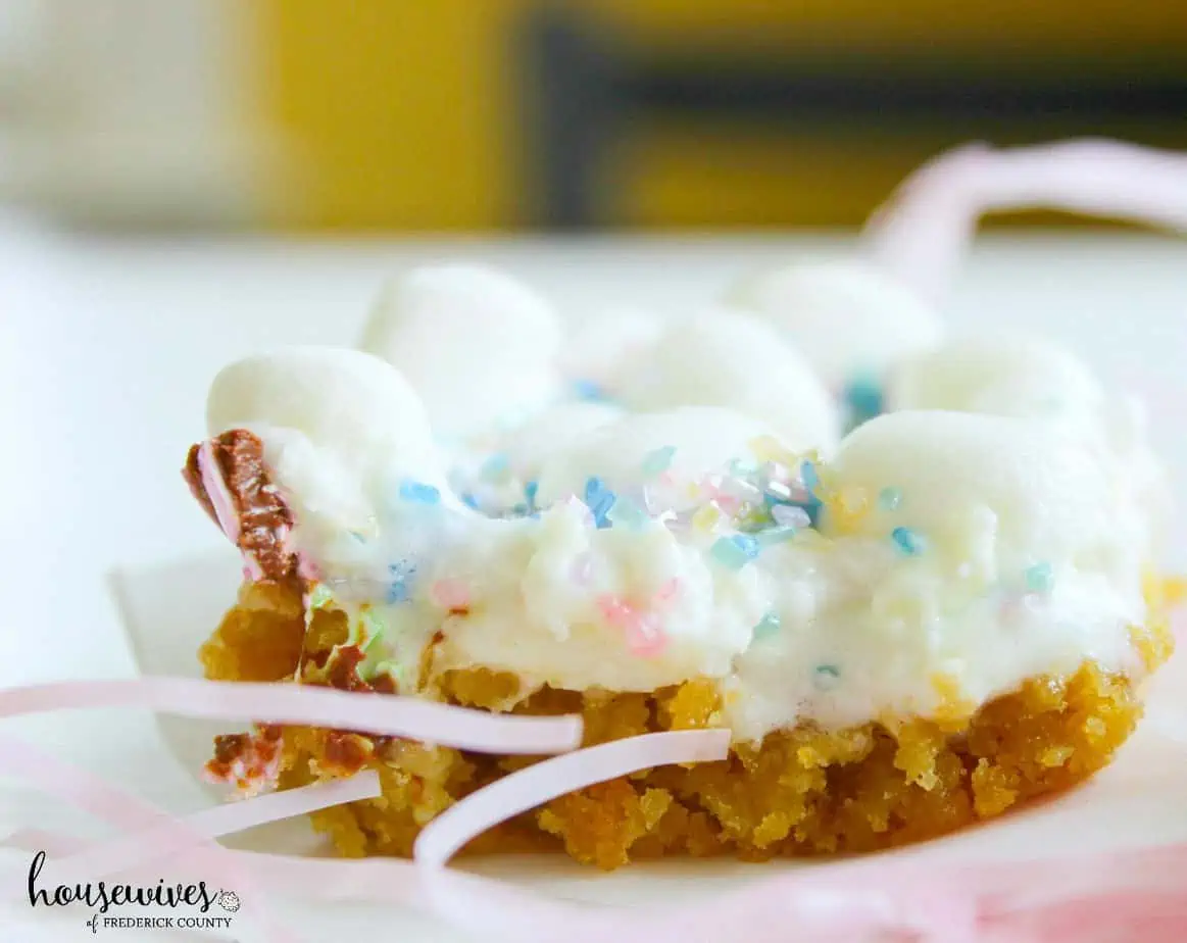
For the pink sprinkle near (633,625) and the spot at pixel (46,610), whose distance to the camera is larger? That's the spot at pixel (46,610).
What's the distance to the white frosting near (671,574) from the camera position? 14.1 cm.
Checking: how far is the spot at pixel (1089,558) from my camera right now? Its depth is about 14.9 cm.
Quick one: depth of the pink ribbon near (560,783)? The pink ribbon near (560,783) sits about 14.2 cm away.
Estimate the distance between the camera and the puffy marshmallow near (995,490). It's about 14.5 cm away.
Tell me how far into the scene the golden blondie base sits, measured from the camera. Estimated at 14.7 cm.
